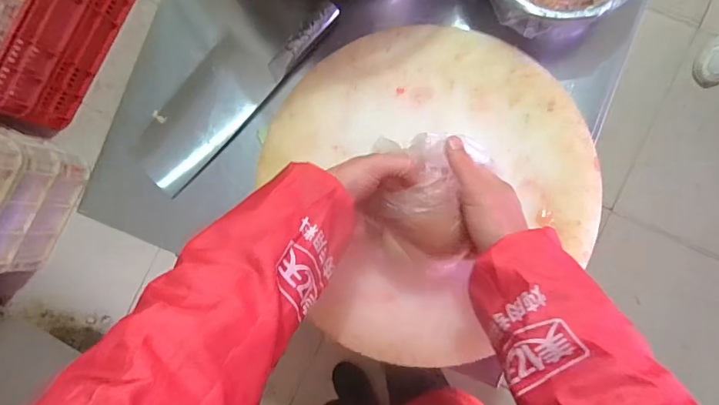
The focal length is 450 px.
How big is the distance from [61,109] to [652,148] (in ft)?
5.937

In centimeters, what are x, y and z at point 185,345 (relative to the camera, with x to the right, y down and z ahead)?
(-10.9, 8.9, 28.3)

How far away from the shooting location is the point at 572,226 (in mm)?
529

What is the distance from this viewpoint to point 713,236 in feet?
4.295

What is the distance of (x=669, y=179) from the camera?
4.311 feet

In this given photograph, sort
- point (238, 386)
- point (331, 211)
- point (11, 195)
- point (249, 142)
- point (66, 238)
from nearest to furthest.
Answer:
point (238, 386)
point (331, 211)
point (249, 142)
point (11, 195)
point (66, 238)

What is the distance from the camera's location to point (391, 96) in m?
0.558

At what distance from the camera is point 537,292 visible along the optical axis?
357mm

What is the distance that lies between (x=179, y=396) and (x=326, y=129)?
0.366 meters

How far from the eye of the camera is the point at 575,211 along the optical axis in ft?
1.738

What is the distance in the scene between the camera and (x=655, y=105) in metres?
1.295

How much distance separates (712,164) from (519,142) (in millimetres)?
1124

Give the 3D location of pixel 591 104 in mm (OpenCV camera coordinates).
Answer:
(286, -121, 557)

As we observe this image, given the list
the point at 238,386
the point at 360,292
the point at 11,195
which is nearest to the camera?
the point at 238,386

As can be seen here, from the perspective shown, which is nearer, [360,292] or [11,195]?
[360,292]

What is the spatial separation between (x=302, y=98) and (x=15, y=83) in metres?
1.159

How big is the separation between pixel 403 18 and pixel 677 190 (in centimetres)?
109.0

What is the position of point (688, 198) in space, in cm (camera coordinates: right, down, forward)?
(95.6, -1.2, 131.5)

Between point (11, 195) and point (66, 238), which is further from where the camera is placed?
point (66, 238)

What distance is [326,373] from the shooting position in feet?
4.548

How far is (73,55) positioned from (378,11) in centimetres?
120.3

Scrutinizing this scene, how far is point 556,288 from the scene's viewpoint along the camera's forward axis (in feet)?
1.173

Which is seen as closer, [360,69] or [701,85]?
[360,69]
